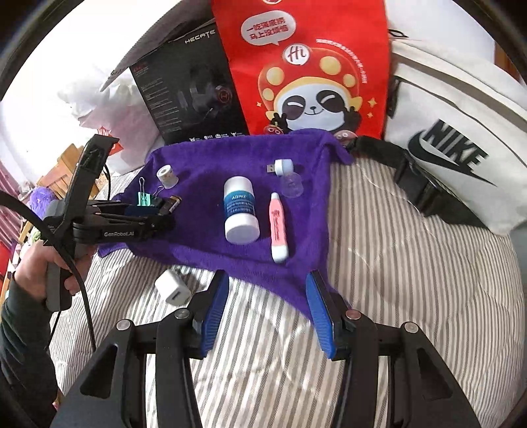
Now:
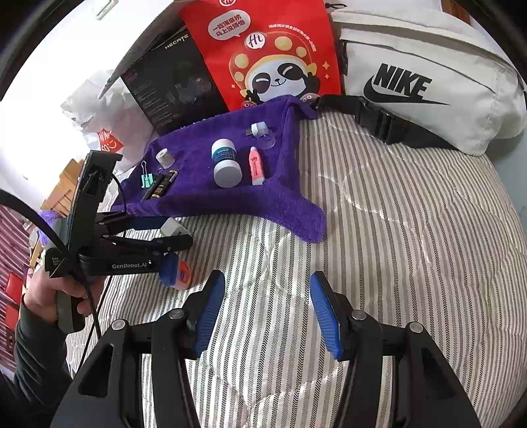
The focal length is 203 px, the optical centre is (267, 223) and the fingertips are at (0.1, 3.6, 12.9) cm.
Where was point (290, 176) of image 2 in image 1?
[319, 259]
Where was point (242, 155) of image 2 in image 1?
[260, 197]
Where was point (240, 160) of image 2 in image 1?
[258, 206]
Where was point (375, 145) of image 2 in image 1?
[412, 215]
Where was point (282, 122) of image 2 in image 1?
[312, 165]
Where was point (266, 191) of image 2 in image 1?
[289, 276]
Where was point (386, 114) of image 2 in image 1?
[432, 183]
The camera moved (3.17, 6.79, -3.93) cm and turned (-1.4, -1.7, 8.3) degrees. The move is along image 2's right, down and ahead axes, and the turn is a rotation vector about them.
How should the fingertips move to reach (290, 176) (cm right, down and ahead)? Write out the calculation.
Same point in image 1: (319, 259)
Lens distortion: small
Without the rotation = (319, 259) rotated by (1.4, 1.7, -8.3) degrees = (330, 246)
Disparity in y = 246 − 176 = 70 px
Pixels from centre = 246 − 223 = 23 px
Depth = (focal length × move down − pixels from centre × move ahead) ÷ disparity = (203 × 6.79 − 23 × (-3.93)) ÷ 70 = (1378.37 − (-90.39)) ÷ 70 = 1468.76 ÷ 70 = 21.0 cm
Right of the camera = (x − centre x) × depth ÷ focal length = (290 − 267) × 21.0 ÷ 203 = 2.4 cm
Down from the camera = (y − centre y) × depth ÷ focal length = (176 − 223) × 21.0 ÷ 203 = -4.9 cm
From the fingertips = (right, down, depth) − fingertips = (2.4, -4.9, 21.0) − (0.1, 3.6, 12.9) = (2.3, -8.5, 8.1) cm
Is that point where the fingertips would close? no
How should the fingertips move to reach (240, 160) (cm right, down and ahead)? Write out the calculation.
Same point in image 1: (258, 206)
Lens distortion: too large to triangulate
Depth ≈ 29.0 cm
Right of the camera ≈ -4.1 cm
Down from the camera ≈ -9.5 cm
From the fingertips = (right, down, depth) − fingertips = (-4.1, -9.5, 29.0) − (0.1, 3.6, 12.9) = (-4.2, -13.1, 16.1) cm
Is that point where the fingertips would close? no
